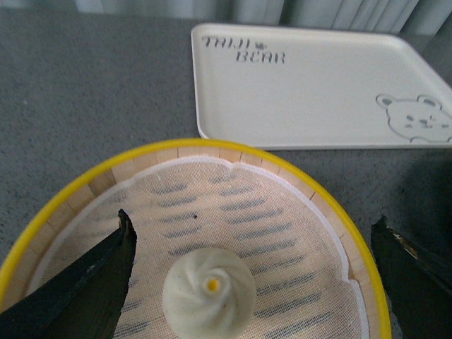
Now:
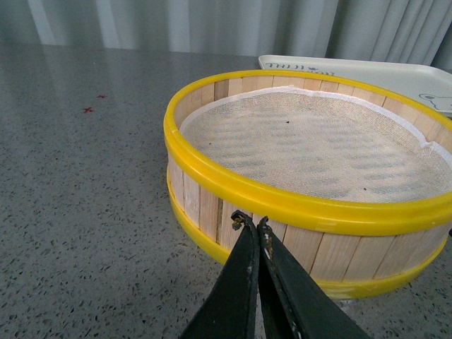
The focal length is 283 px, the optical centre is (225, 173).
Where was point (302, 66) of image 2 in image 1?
[248, 41]
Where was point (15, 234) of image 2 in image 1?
out of view
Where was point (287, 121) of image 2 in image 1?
[195, 215]
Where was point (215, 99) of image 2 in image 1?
[95, 194]
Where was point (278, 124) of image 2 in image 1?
[182, 223]
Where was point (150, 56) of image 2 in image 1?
[50, 18]
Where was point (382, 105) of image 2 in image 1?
[310, 198]
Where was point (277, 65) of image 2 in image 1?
[217, 41]
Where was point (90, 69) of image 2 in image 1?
out of view
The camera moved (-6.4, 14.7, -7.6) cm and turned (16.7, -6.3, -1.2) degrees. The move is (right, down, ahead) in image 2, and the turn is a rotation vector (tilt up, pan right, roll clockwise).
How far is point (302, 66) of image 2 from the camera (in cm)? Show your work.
Same point in image 1: (248, 41)
Lens distortion: small
Corrected for the turn = (248, 41) rotated by (-16.7, 6.3, 1.2) degrees = (278, 131)
Parallax in y = 131 − 66 = 65 px
Pixels from centre = 131 − 173 = -42 px
Depth = (focal length × move down − pixels from centre × move ahead) / parallax = (283 × 14.7 − (-42) × (-7.6)) / 65 = (4160.1 − 319.2) / 65 = 3840.9 / 65 = 59.1 cm
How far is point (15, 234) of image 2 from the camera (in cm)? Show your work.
Same point in image 1: out of view, so can't triangulate
Depth by eye ≈ 18.4 cm
